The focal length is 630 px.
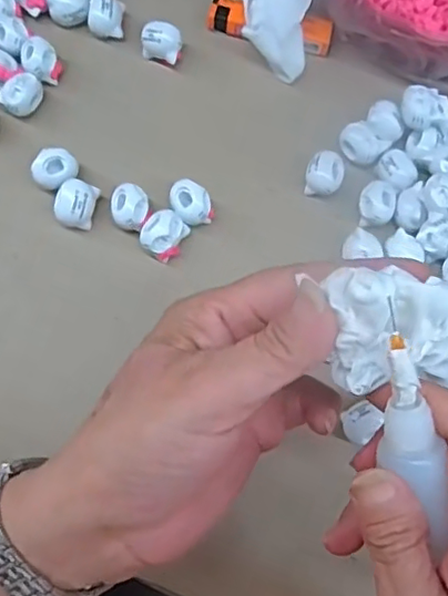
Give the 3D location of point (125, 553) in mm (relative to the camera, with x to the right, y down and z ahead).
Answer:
(-34, 91, 219)

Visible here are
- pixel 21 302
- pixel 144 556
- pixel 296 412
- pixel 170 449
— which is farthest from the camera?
pixel 21 302

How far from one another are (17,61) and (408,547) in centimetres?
35.7

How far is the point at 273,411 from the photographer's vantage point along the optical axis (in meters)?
0.256

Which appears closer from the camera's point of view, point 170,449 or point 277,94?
point 170,449

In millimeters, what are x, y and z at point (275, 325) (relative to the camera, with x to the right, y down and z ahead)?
(18, 10, 212)

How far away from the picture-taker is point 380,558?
0.194 m

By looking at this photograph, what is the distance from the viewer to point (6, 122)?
0.397 meters

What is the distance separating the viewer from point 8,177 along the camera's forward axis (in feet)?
1.262

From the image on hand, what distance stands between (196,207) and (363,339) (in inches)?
6.89

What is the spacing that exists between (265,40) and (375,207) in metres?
0.125

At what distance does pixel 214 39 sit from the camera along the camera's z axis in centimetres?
42.5

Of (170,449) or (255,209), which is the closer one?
(170,449)

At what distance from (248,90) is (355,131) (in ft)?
0.258

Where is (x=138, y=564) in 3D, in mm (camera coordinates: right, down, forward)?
(-31, 97, 223)

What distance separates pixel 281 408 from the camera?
0.850ft

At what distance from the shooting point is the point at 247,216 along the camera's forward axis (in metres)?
0.376

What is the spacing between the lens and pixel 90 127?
0.402 m

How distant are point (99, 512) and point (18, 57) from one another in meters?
0.306

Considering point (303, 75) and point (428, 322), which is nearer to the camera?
point (428, 322)

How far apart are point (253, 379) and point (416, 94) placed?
9.35 inches

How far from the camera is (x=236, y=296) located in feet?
0.746

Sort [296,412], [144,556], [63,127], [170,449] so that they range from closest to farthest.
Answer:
[170,449]
[144,556]
[296,412]
[63,127]
